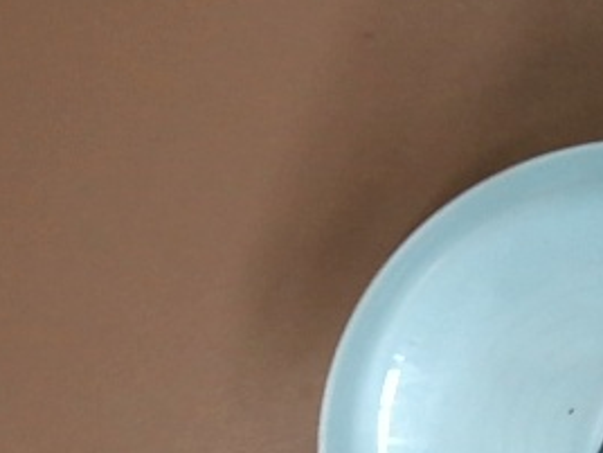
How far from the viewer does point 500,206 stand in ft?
0.832

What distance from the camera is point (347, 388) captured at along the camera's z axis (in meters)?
0.262

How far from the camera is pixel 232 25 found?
0.912 ft

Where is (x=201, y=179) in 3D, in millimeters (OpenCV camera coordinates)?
(-32, -15, 281)

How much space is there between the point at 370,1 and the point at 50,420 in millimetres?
172

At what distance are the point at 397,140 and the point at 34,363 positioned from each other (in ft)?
0.462

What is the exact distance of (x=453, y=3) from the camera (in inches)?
10.47

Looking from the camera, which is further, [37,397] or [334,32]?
[37,397]

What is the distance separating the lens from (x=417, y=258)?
256 mm

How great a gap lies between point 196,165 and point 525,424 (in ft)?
0.429

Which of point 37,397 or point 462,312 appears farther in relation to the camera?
point 37,397

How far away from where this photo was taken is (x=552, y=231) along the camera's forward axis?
0.843ft

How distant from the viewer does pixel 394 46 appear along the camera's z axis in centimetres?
26.9

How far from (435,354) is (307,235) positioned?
5.5 centimetres

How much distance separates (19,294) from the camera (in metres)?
0.294

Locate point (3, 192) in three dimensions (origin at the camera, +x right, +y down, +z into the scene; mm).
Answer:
(-98, -11, 293)

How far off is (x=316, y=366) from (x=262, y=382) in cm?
1.9

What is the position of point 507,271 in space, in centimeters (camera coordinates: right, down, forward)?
(6.2, 1.4, 26.0)

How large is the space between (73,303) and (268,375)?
6.9cm

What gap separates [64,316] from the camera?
0.955 feet
